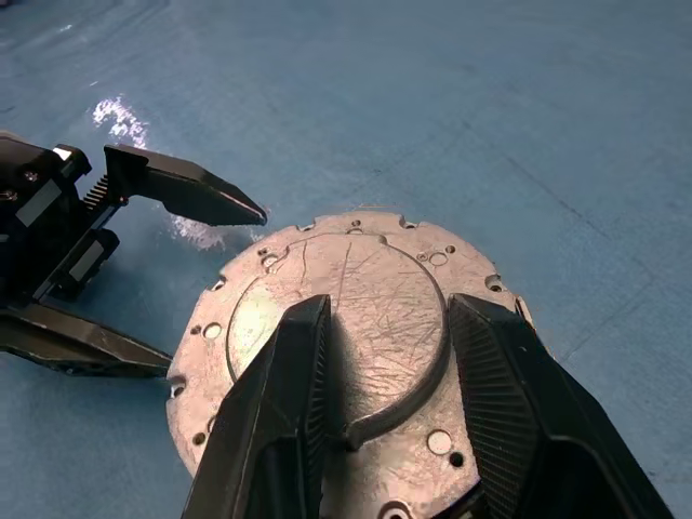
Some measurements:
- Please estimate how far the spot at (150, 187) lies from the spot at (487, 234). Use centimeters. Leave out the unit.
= 14.7
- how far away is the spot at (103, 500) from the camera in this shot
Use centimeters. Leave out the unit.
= 14.7
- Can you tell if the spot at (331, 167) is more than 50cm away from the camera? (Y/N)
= N
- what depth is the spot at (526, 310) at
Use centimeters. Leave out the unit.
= 10.3
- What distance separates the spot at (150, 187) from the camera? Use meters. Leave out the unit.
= 0.187
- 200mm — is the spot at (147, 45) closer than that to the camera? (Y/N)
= N
